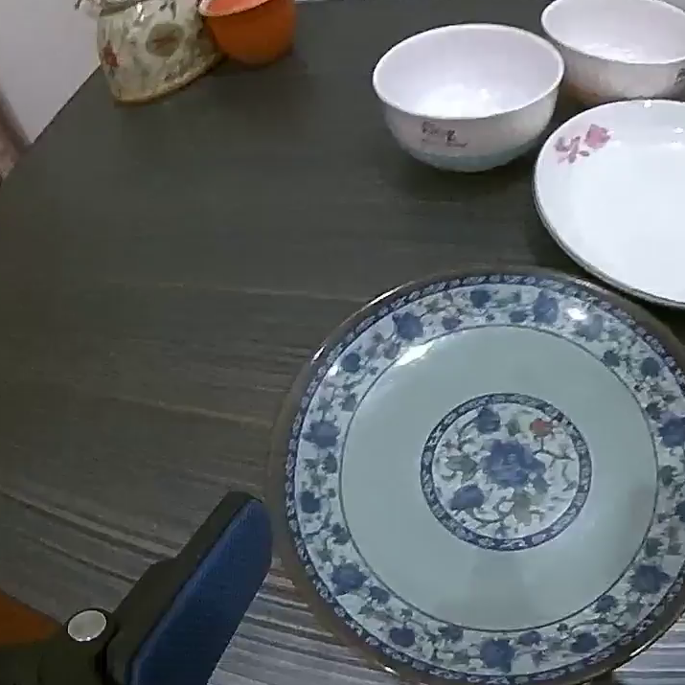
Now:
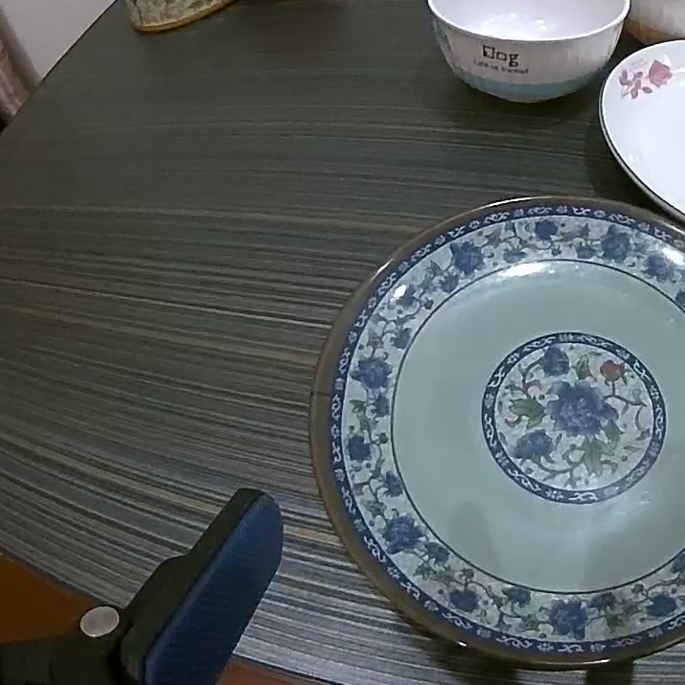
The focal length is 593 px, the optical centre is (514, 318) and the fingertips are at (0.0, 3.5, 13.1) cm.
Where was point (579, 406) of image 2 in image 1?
[509, 461]
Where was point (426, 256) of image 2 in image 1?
[370, 326]
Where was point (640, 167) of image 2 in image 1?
[570, 234]
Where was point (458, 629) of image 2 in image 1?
[396, 662]
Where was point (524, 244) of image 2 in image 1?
[460, 312]
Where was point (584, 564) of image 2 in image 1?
[512, 605]
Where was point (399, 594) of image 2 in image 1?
[344, 630]
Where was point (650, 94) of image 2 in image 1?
[588, 157]
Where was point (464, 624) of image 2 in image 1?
[401, 657]
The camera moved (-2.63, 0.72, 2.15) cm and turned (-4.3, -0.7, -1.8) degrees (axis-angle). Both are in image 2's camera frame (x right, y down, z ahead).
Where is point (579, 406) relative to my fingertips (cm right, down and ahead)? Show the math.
Same point in image 1: (509, 461)
Lens distortion: small
Corrected for the turn = (509, 461) rotated by (4.3, 0.7, 1.8) degrees = (513, 415)
Parallax in x = 513 - 579 = -66 px
Pixels from centre = 513 - 514 = -1 px
Depth = (focal length × move right - pixels from centre × move ahead) / parallax = (593 × (-2.63) - (-1) × 2.15) / (-66) = (-1559.59 - (-2.15)) / (-66) = -1557.44 / (-66) = 23.6 cm
Right of the camera = (x - centre x) × depth / focal length = (579 - 514) × 23.6 / 593 = 2.6 cm
Down from the camera = (y - centre y) × depth / focal length = (406 - 318) × 23.6 / 593 = 3.5 cm
Offset = (right, down, depth) - fingertips = (2.6, 3.5, 23.6) - (0.0, 3.5, 13.1) = (2.6, 0.0, 10.5) cm
If I closed now, would that point be between the fingertips? no
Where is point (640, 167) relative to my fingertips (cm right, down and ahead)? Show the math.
Same point in image 1: (570, 234)
Lens distortion: too large to triangulate
Estimated depth ≈ 28.8 cm
Right of the camera ≈ 6.3 cm
Down from the camera ≈ -7.7 cm
Offset = (right, down, depth) - fingertips = (6.3, -7.7, 28.8) - (0.0, 3.5, 13.1) = (6.3, -11.2, 15.7) cm
If I closed now, would that point be between the fingertips? no
